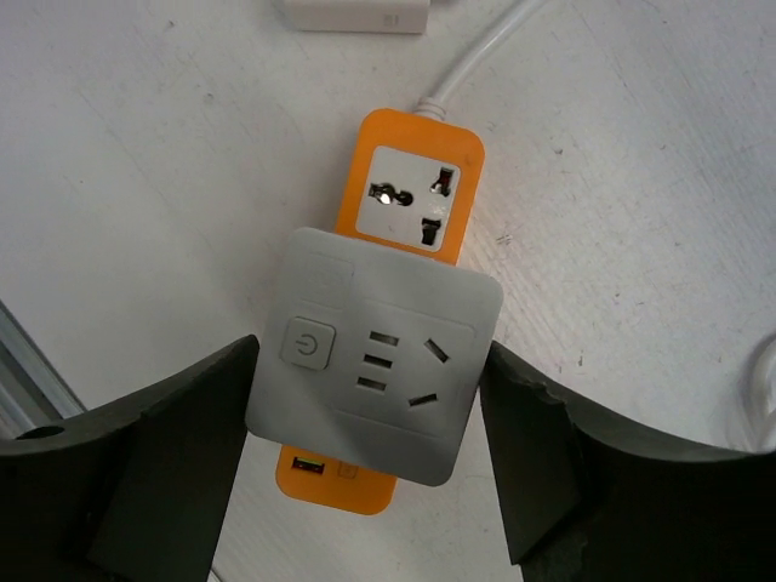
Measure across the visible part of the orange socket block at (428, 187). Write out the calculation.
Physical span: about 4.8 cm
Endpoints: (351, 167), (473, 200)
Apparent span = sqrt((473 - 351)^2 + (200 - 167)^2) = 126 px
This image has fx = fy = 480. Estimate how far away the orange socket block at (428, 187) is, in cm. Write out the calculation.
Depth = focal length * physical span / apparent span = 480 * 4.8 / 126 = 18.3 cm
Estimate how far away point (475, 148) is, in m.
0.178
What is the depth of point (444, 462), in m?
0.127
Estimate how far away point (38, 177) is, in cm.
21.1
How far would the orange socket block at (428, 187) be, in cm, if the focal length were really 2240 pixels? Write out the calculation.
Depth = focal length * physical span / apparent span = 2240 * 4.8 / 126 = 85.3 cm
